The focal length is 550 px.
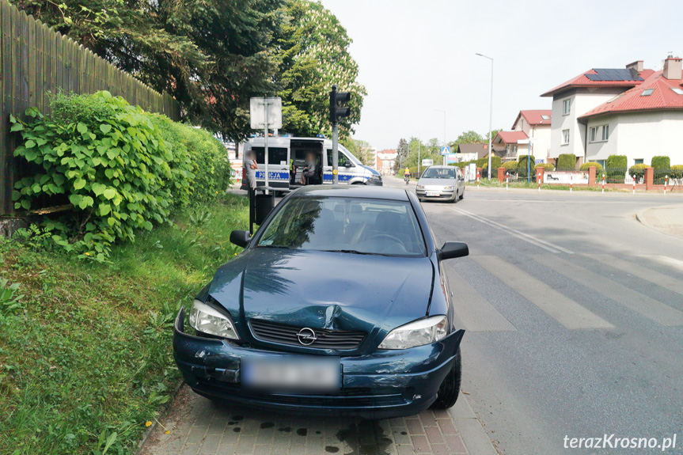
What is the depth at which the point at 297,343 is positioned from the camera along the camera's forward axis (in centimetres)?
311

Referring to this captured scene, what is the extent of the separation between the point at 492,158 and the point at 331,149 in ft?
171

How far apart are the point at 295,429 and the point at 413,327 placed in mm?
1046

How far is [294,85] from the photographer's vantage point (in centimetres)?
3425

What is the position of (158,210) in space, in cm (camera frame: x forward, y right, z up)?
(650, -217, 20)

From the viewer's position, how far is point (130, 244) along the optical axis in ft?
20.2

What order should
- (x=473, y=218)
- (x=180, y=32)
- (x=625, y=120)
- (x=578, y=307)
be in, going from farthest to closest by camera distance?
1. (x=625, y=120)
2. (x=473, y=218)
3. (x=180, y=32)
4. (x=578, y=307)

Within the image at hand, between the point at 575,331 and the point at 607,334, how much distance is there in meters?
0.31

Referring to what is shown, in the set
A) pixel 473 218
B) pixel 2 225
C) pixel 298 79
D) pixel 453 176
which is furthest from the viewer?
pixel 298 79

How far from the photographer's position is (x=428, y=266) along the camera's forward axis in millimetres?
4008

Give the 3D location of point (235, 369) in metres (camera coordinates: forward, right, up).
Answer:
(3.13, -0.61, -0.82)

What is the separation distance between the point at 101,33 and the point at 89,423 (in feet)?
33.9

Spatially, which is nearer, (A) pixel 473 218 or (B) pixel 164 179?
(B) pixel 164 179

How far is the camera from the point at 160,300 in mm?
5367

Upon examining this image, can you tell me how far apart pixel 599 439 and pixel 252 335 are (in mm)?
2296

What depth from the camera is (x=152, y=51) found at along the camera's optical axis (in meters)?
12.8

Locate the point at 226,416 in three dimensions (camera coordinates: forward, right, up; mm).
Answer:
(3652, -767, -1265)

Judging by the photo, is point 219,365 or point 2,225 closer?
point 219,365

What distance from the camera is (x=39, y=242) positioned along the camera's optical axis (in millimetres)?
5273

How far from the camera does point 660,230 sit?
585 inches

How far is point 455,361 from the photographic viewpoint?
3664 millimetres

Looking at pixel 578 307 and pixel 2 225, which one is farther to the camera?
pixel 578 307

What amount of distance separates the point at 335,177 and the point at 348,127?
3184cm
